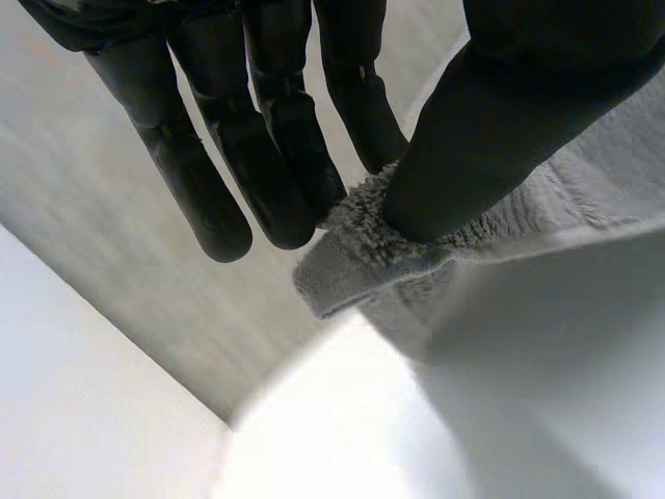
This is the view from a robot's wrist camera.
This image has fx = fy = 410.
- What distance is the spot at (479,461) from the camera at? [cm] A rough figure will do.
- 28 cm
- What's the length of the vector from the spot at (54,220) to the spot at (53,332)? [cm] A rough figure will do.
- 18 cm
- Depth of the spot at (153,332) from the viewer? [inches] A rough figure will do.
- 26 in
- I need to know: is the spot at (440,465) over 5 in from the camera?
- yes
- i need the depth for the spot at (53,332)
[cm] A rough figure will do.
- 52 cm
